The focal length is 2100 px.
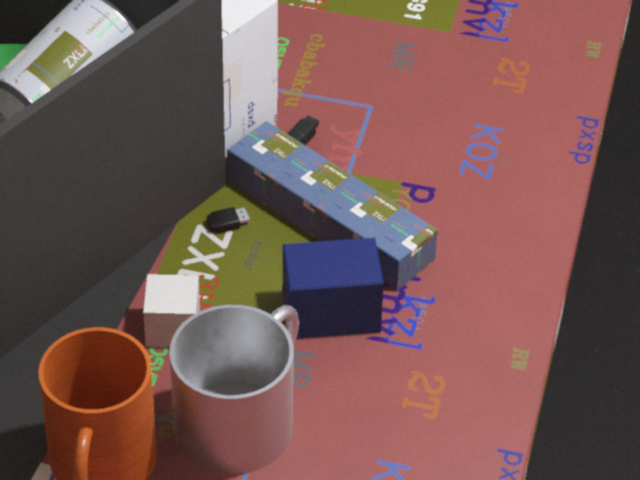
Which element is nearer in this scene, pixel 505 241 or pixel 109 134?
pixel 109 134

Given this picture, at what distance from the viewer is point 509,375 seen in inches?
65.07

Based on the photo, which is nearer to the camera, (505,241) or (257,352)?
(257,352)

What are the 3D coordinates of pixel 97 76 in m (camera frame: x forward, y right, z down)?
(1.567, -0.166, -0.122)

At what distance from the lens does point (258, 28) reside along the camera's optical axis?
1727 millimetres

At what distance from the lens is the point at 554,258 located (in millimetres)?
1741

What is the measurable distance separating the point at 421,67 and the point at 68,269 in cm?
41.6

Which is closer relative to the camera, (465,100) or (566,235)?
(566,235)

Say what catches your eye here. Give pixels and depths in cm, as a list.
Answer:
- box (330, 201): 173.1 cm
- mug (233, 367): 162.7 cm

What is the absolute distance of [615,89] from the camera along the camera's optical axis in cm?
284.4

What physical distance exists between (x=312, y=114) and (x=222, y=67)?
7.04 inches

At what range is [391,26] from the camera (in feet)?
6.373

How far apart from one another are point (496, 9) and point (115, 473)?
0.650m

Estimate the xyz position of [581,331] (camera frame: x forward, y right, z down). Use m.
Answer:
(2.540, 0.316, 0.110)

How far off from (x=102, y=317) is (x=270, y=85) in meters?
0.255

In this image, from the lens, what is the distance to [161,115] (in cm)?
166.2

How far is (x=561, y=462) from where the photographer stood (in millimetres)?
2401

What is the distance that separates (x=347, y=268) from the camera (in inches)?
64.88
